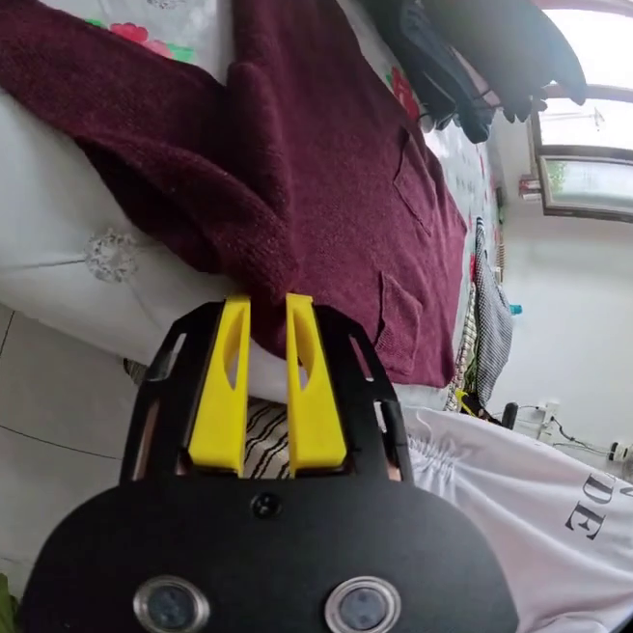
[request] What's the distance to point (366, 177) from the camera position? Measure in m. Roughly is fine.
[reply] about 0.30 m
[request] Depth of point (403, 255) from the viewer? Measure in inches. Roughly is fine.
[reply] about 16 in
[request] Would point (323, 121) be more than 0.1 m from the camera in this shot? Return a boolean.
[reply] true
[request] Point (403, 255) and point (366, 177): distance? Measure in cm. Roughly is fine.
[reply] about 15 cm
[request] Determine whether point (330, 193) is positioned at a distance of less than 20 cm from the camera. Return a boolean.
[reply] false
